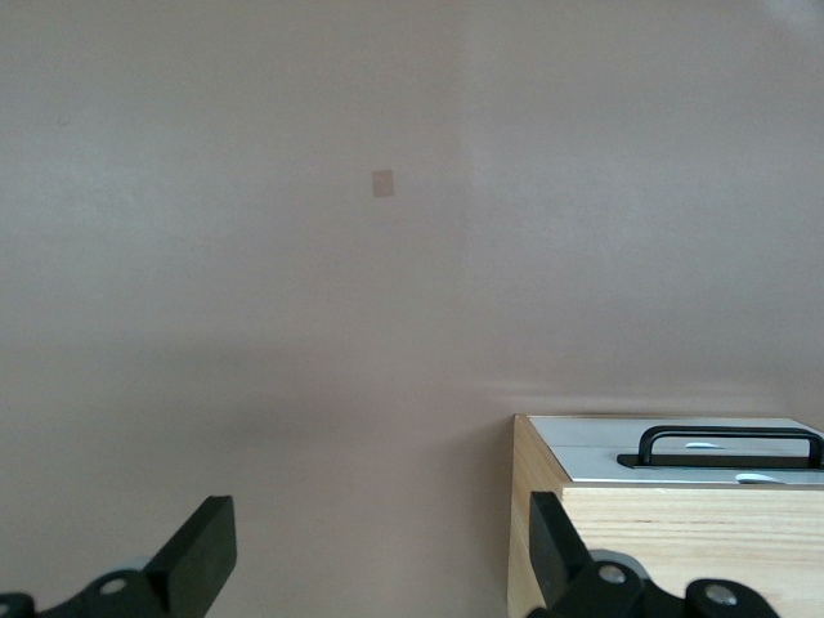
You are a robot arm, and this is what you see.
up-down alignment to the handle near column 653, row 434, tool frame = Down: 7.0 cm.
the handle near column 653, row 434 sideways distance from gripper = Right: 22.3 cm.
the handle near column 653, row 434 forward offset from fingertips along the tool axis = 27.6 cm.
